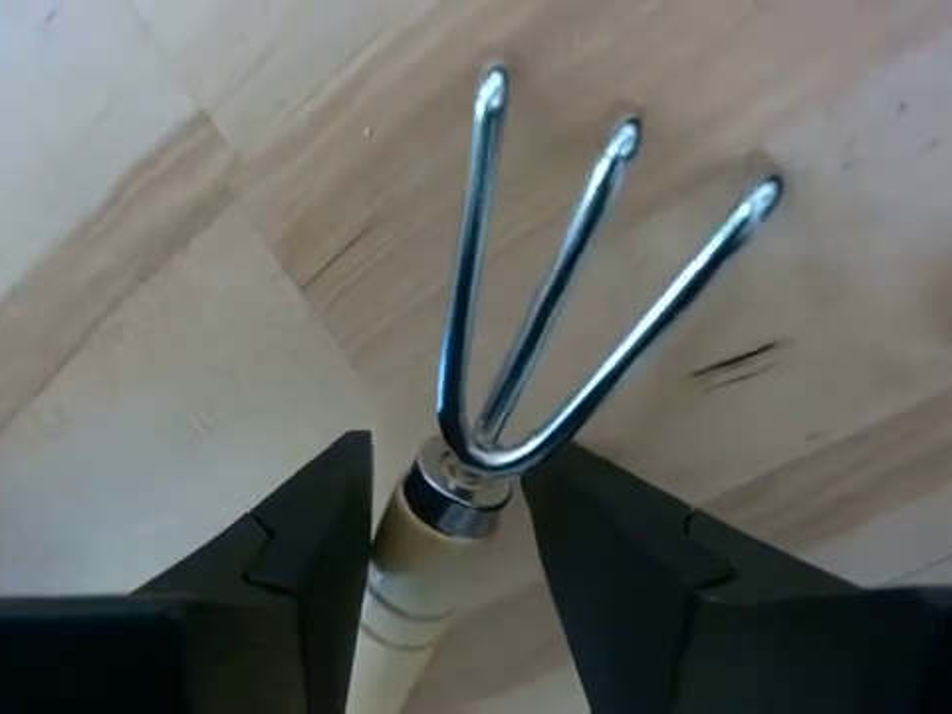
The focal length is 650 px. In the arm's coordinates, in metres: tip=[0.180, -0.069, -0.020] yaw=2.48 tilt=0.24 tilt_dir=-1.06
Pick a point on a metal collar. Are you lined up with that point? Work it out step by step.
Metal collar: at (459, 500)
Where the gripper would land: (467, 459)
Error right in the image ≈ 0.002 m
Error up in the image ≈ 0.003 m
Image right, in the arm's axes = (cos(yaw), sin(yaw)) = (cos(2.48), sin(2.48)) = (-0.789, 0.614)
Image up, in the arm's axes = (-sin(yaw), cos(yaw)) = (-0.614, -0.789)
Move = error right * image right + error up * image up = 0.002 * (-0.789, 0.614) + 0.003 * (-0.614, -0.789) = (-0.003, -0.001) m
Goal = tip + move = (0.180, -0.069) + (-0.003, -0.001) = (0.177, -0.070) m
Distance to move = sqrt((-0.003)^2 + (-0.001)^2) = 0.003 m
Lined up (within 0.02 m)? 0.003 < 0.02, so yes
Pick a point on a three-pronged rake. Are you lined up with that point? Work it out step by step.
Three-pronged rake: at (550, 298)
Where the gripper would land: (467, 459)
Error right in the image ≈ 0.012 m
Error up in the image ≈ 0.030 m
Image right, in the arm's axes = (cos(yaw), sin(yaw)) = (cos(2.48), sin(2.48)) = (-0.789, 0.614)
Image up, in the arm's axes = (-sin(yaw), cos(yaw)) = (-0.614, -0.789)
Move = error right * image right + error up * image up = 0.012 * (-0.789, 0.614) + 0.030 * (-0.614, -0.789) = (-0.028, -0.016) m
Goal = tip + move = (0.180, -0.069) + (-0.028, -0.016) = (0.152, -0.085) m
Distance to move = sqrt((-0.028)^2 + (-0.016)^2) = 0.032 m
Lined up (within 0.02 m)? 0.032 >= 0.02, so no
